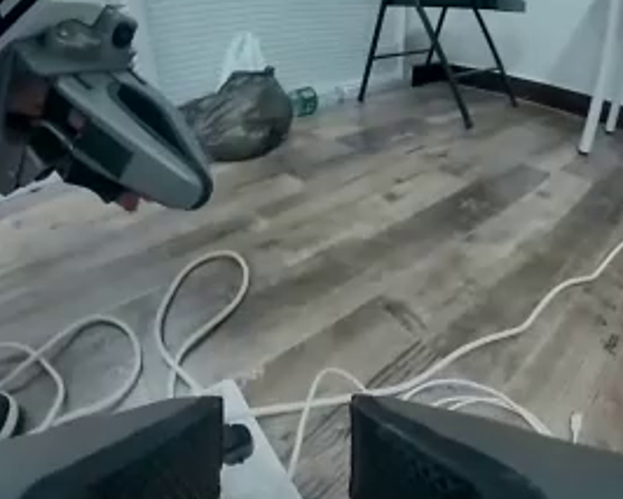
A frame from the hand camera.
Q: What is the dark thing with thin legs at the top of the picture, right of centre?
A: A black folding stool or chair
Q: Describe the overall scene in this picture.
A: The view looks across a room with a grey wood-look plank floor and pale walls. Light-coloured cables trail across the floor in the foreground, and a dark bag and some furniture legs are near the back. Dark gripper jaws show at the bottom edge, and another piece of robotic-looking equipment is at the upper left.
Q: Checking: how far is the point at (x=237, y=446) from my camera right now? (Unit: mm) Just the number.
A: 281
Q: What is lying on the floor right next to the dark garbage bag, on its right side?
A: A greenish clear plastic bottle or container is lying next to the bag.
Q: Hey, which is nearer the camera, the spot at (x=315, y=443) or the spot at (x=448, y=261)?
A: spot at (x=315, y=443)
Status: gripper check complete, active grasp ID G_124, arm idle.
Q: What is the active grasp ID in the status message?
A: The active grasp ID is G_124.
